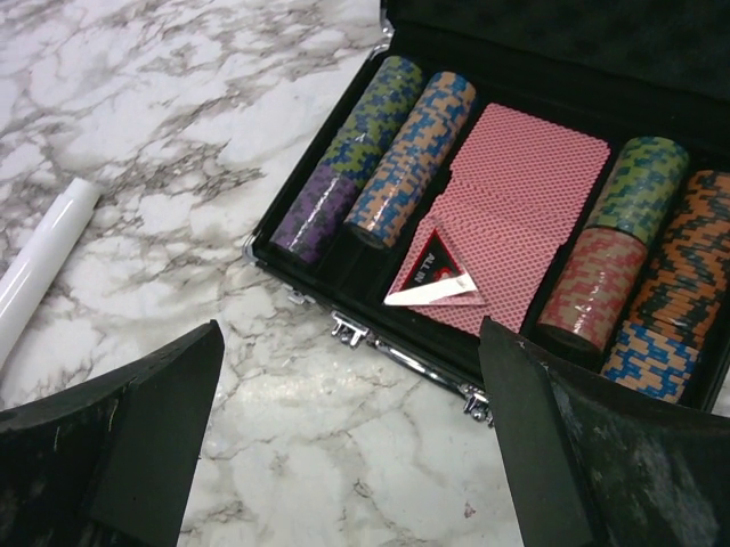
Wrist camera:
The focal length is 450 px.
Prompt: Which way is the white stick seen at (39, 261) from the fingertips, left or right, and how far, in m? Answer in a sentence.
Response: The left/right displacement of the white stick seen at (39, 261) relative to the tool tip is 0.279m left.

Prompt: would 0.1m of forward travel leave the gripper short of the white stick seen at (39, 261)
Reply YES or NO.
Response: YES

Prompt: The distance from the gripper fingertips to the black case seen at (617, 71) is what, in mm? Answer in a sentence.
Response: The distance from the fingertips to the black case seen at (617, 71) is 276mm.

